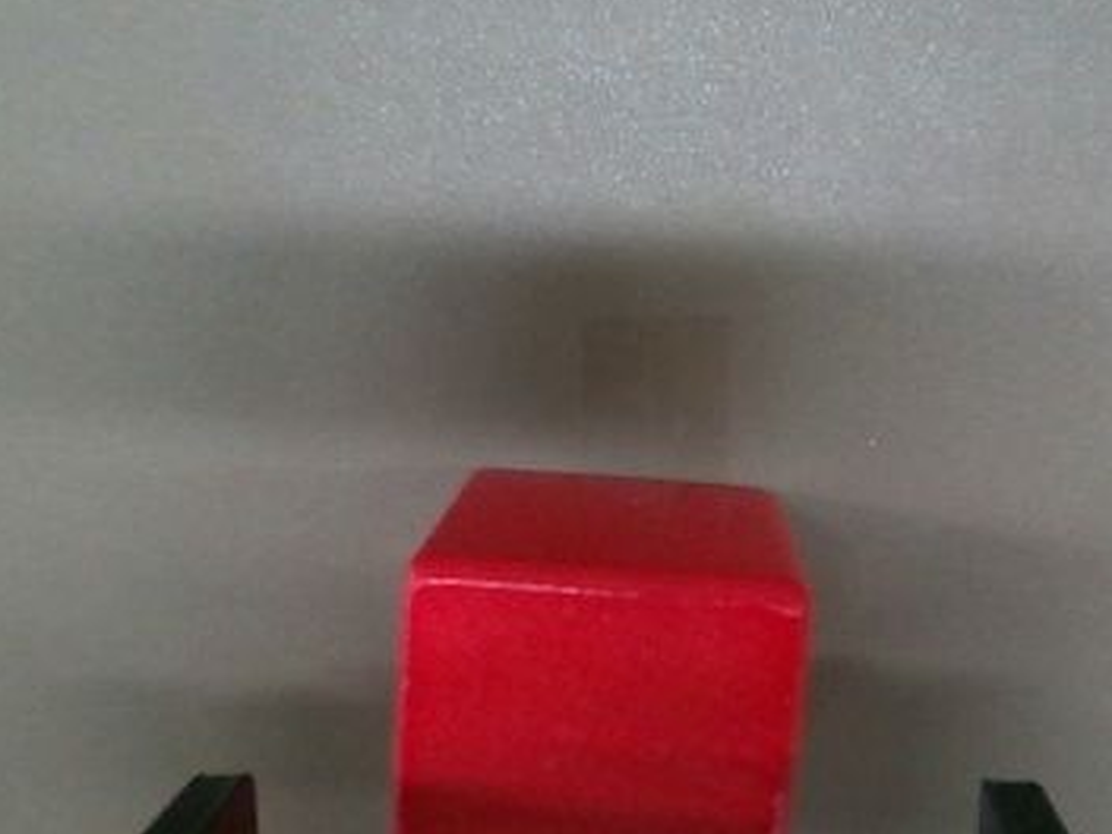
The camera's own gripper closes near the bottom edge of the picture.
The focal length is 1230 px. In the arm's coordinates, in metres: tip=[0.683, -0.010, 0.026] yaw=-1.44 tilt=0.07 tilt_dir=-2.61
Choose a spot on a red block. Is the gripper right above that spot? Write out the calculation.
Red block: pixel (601, 696)
Spot straight below the gripper: (621, 808)
Error right in the picture ~ 0.000 m
Error up in the picture ~ 0.028 m
Picture right, in the arm's axes = (cos(yaw), sin(yaw)) = (cos(-1.44), sin(-1.44)) = (0.130, -0.991)
Picture up, in the arm's axes = (-sin(yaw), cos(yaw)) = (0.991, 0.130)
Move = error right * picture right + error up * picture up = 0.000 * (0.130, -0.991) + 0.028 * (0.991, 0.130) = (0.028, 0.004) m
New position = tip + move = (0.683, -0.010) + (0.028, 0.004) = (0.711, -0.006) m
Length of the move = sqrt(0.028**2 + 0.004**2) = 0.028 m
Lined up (within 0.02 m)? 0.028 >= 0.02, so no
